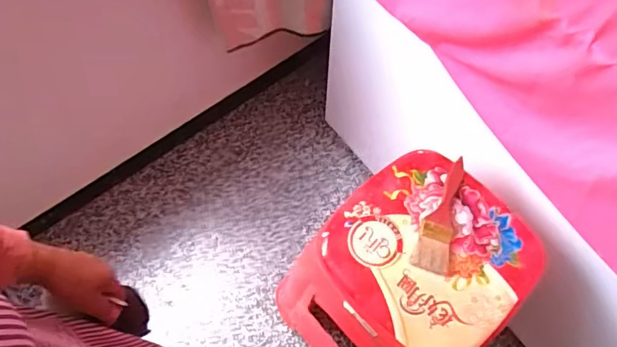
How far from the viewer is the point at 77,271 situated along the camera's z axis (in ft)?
1.74

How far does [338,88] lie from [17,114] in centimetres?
78.7

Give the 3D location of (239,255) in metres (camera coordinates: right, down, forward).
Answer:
(-0.184, 0.220, 1.344)

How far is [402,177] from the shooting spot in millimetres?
807

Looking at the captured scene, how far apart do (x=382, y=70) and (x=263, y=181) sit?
1.494 feet

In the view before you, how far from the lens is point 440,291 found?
0.73 m

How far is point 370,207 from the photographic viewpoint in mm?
786

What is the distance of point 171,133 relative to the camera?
139.9 centimetres

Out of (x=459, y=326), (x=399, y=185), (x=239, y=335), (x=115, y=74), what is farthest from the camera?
(x=239, y=335)

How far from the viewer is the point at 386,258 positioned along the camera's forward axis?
756mm

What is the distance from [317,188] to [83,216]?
0.65 meters

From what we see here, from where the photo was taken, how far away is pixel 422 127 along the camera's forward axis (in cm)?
137.4

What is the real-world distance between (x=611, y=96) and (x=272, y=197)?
961 mm

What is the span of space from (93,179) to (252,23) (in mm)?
608

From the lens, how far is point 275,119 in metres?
1.52

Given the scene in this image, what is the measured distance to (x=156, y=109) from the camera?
127.3 centimetres

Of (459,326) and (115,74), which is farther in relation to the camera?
(115,74)

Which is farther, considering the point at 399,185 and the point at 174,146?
the point at 174,146

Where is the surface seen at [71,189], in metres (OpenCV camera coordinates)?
(-0.626, 0.042, 1.327)

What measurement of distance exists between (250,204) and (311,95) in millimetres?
402

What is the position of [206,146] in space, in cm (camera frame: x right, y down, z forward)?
(-30.0, -8.0, 147.3)

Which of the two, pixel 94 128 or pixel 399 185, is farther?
pixel 94 128

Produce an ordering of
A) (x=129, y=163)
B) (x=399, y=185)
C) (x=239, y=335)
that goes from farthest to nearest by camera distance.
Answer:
1. (x=129, y=163)
2. (x=239, y=335)
3. (x=399, y=185)
